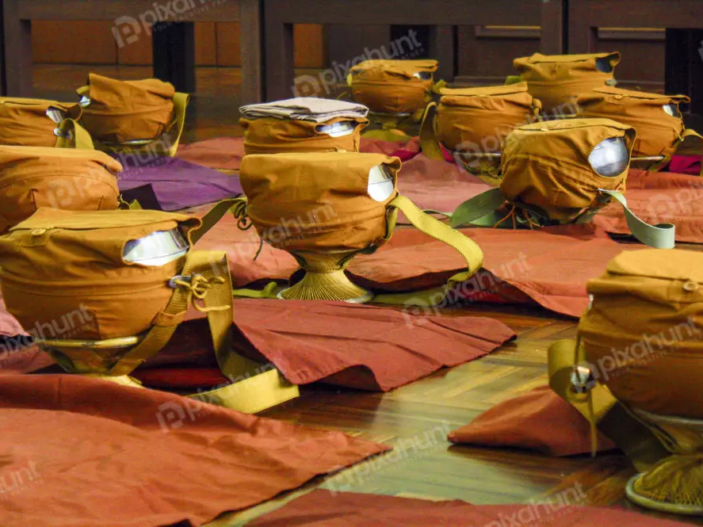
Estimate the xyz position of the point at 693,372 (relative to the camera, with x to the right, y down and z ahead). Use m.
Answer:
(0.43, 0.14, 1.58)

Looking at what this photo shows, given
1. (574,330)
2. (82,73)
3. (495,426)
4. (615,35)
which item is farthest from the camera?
(82,73)

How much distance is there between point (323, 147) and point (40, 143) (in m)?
1.01

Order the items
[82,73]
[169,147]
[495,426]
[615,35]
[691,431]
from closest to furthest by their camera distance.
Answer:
[691,431]
[495,426]
[169,147]
[615,35]
[82,73]

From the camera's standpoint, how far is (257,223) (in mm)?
2839

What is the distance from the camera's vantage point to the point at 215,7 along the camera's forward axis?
20.7 ft

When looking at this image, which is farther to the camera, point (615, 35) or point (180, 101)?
point (615, 35)

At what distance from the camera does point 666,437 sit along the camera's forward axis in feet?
5.53

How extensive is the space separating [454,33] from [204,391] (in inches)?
267

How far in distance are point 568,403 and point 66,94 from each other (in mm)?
6664

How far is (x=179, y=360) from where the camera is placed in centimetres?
234

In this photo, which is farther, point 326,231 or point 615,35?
point 615,35

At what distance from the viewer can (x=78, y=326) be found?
2.10 metres

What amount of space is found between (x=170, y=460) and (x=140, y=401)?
0.22 metres

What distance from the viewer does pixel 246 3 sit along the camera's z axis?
20.6 ft

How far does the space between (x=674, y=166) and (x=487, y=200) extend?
4.22 feet

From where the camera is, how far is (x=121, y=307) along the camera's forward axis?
2.10 m

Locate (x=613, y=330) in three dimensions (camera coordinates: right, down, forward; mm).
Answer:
(339, 87, 1650)

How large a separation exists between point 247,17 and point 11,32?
1.29 m

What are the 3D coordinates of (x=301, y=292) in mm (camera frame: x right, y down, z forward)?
(-114, 67, 2911)

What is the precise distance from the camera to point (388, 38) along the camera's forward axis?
10.1 meters

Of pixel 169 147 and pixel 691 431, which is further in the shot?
pixel 169 147

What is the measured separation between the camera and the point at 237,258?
3138 millimetres
